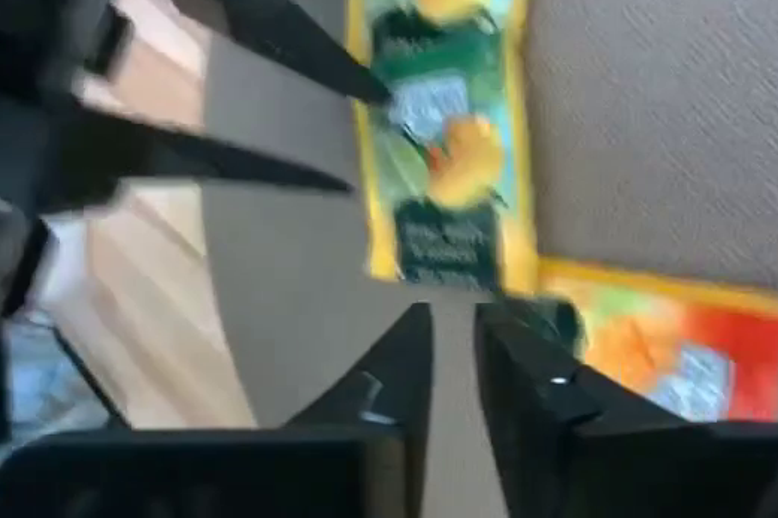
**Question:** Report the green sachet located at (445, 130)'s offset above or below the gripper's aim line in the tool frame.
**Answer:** Up: 37 millimetres.

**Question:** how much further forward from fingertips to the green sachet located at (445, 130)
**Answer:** 57 millimetres.

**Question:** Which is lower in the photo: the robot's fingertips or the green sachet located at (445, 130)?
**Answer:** The robot's fingertips.

